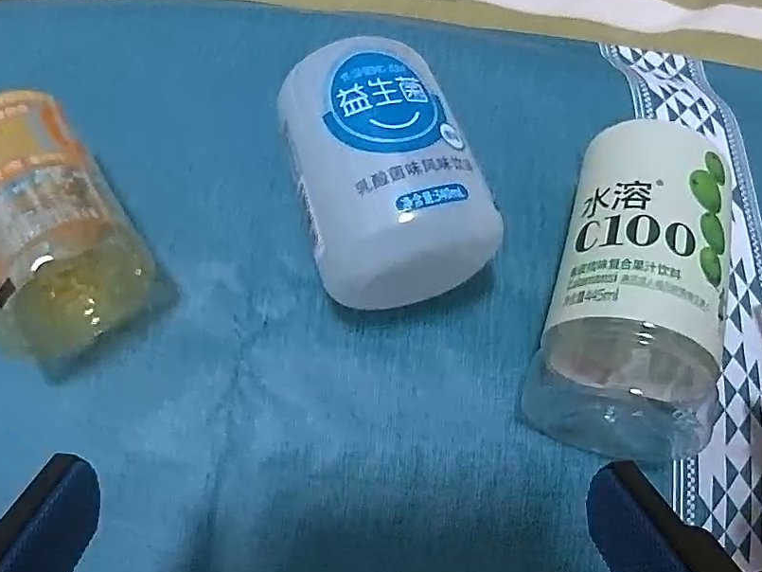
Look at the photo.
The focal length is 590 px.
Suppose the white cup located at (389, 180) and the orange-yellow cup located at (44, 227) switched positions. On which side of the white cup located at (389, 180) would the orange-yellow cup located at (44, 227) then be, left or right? Right.
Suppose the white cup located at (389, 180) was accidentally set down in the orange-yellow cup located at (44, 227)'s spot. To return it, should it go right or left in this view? Right.
